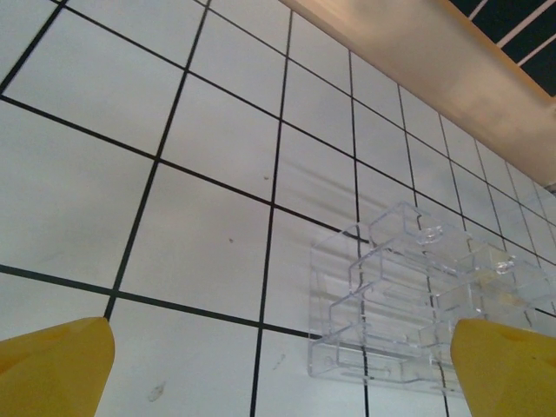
**Question:** How much more depth does the point at x=490, y=291 have than the point at x=135, y=338?
a) 9.2 inches
b) 4.3 inches
**Answer:** a) 9.2 inches

**Question:** How far does the point at x=54, y=377 lie from the point of view of this shot?
a) 2.8 inches
b) 6.1 inches
c) 1.3 inches
d) 13.2 inches
**Answer:** a) 2.8 inches

**Question:** Which lies at a shorter distance from the camera: the point at x=113, y=82 or the point at x=499, y=111?
a) the point at x=113, y=82
b) the point at x=499, y=111
**Answer:** a) the point at x=113, y=82

